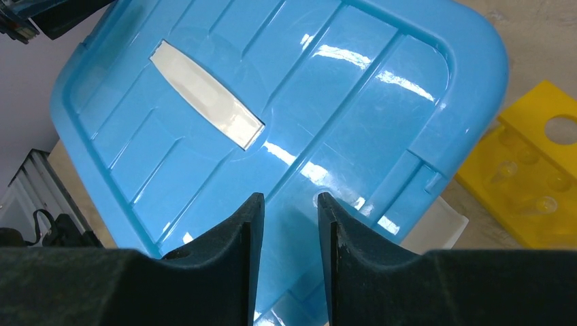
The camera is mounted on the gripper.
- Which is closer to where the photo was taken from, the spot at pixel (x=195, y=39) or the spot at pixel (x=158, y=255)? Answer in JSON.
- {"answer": "spot at pixel (x=158, y=255)"}
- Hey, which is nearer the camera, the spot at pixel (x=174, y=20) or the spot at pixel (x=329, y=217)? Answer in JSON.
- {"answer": "spot at pixel (x=329, y=217)"}
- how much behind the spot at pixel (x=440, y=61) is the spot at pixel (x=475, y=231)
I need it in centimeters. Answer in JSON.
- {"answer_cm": 13.6}
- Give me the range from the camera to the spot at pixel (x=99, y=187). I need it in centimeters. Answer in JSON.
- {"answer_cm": 22.5}
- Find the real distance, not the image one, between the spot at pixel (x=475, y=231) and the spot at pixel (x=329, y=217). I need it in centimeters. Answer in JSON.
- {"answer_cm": 24.2}
